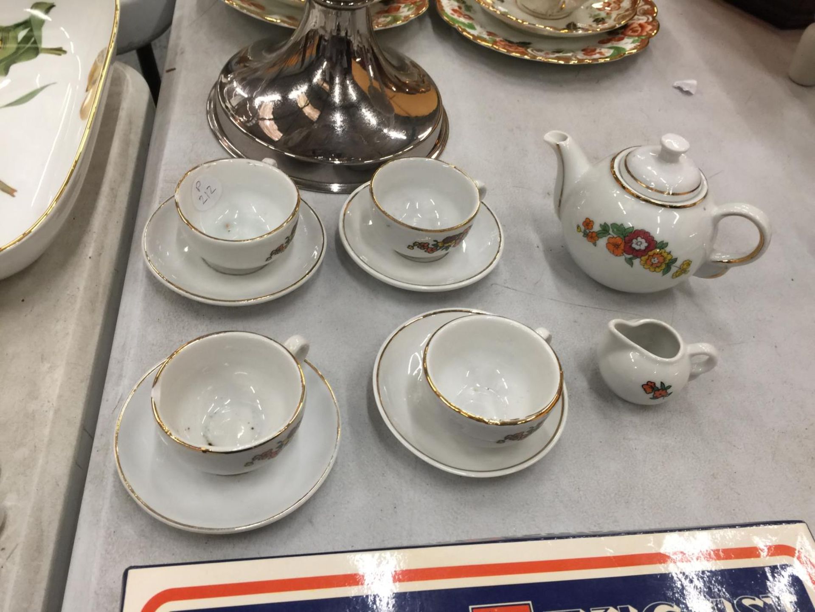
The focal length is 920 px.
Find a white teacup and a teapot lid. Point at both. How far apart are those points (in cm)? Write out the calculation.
White teacup: at (231, 400), depth ≈ 46.8 cm
Teapot lid: at (664, 172), depth ≈ 50.9 cm
Offset in the image plane ≈ 26.2 cm
Depth offset = 50.9 - 46.8 = 4.1 cm
Straight-line distance = √(offset in the image plane² + depth offset²) = √(26.2² + 4.1²) = 26.5 cm
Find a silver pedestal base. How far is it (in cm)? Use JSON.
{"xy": [316, 168], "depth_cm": 59.3}
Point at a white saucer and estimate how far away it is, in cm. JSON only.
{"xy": [224, 493], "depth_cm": 43.3}
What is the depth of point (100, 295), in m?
0.53
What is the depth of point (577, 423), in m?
0.51
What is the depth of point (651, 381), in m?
0.49
